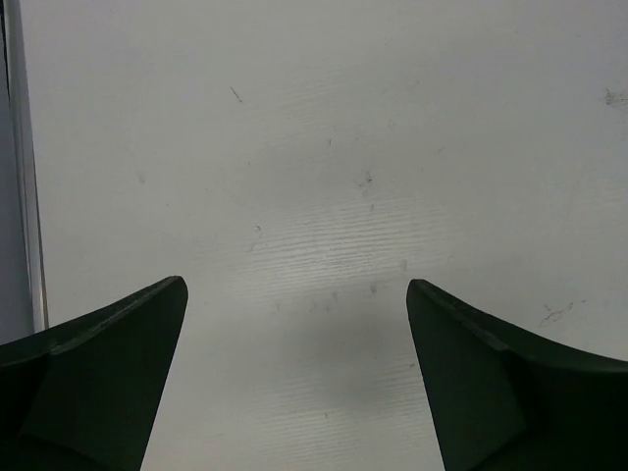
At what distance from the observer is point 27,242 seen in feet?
1.140

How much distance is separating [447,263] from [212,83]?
244mm

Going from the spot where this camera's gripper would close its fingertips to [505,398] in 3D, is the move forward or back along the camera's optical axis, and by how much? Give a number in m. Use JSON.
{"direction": "back", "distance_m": 0.071}

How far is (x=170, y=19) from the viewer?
0.340 m

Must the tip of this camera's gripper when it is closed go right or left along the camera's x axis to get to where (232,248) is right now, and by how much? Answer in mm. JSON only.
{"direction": "left", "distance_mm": 57}

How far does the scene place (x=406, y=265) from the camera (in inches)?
11.45

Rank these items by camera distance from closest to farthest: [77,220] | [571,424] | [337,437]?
[571,424], [337,437], [77,220]

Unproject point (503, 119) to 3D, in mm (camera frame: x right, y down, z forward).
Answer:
(149, -94, 292)

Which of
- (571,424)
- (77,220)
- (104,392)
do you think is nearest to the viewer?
(571,424)

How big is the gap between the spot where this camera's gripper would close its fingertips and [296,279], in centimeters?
15.2

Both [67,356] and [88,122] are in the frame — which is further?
[88,122]

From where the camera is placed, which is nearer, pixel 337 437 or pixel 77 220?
pixel 337 437

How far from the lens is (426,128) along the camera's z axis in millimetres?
299

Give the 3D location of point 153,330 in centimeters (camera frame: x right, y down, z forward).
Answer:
(-4.9, 2.8, 11.9)

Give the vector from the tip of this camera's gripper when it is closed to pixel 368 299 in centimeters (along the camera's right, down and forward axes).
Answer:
(5.0, 2.7, 14.3)

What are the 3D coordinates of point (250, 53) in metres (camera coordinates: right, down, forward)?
(-0.051, -0.161, 0.325)

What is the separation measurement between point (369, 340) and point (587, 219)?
0.600ft

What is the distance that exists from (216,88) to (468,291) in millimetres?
263

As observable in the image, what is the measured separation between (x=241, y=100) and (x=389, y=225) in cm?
16.1

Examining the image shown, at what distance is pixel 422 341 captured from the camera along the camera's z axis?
13.1 cm

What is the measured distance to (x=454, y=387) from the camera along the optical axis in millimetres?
104

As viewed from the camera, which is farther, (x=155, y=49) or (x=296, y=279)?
(x=155, y=49)

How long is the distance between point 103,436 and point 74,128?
0.336 m

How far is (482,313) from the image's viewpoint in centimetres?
10.6

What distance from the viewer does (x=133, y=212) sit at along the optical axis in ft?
1.068

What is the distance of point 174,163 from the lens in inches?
12.79

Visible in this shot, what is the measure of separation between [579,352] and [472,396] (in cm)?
2.6
